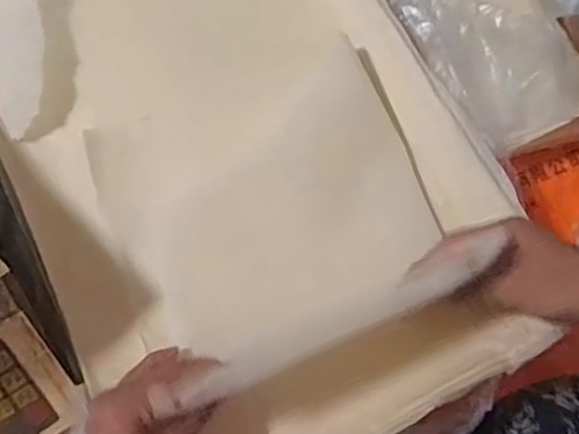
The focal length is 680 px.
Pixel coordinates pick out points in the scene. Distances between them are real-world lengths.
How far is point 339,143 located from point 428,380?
190 millimetres

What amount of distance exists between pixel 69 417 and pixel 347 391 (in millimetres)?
198

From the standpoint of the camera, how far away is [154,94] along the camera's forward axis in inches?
22.45

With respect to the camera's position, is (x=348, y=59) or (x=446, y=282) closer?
(x=446, y=282)

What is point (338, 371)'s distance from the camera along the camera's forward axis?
0.496m

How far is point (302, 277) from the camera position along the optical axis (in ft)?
1.733

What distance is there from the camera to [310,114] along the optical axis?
54.2cm

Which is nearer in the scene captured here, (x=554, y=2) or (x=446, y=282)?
(x=446, y=282)

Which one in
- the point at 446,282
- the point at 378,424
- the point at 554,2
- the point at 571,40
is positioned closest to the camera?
the point at 446,282

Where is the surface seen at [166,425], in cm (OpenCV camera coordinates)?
(-7.3, 12.3, 40.2)

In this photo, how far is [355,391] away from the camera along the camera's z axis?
1.601 ft

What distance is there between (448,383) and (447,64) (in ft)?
0.828

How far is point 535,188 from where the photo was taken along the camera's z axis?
0.606 metres

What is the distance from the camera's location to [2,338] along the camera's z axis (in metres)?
0.450

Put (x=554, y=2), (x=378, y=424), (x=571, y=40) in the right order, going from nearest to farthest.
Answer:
(x=378, y=424), (x=554, y=2), (x=571, y=40)

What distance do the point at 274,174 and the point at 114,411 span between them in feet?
0.733

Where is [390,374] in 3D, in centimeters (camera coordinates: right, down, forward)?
(7.3, 11.4, 49.5)

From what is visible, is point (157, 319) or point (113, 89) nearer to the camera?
point (157, 319)

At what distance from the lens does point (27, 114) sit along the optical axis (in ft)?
1.780

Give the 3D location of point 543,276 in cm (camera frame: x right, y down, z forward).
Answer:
(16.2, 3.8, 44.0)

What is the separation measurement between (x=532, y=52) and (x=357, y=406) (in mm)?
314

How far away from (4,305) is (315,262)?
227mm

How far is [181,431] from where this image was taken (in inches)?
16.14
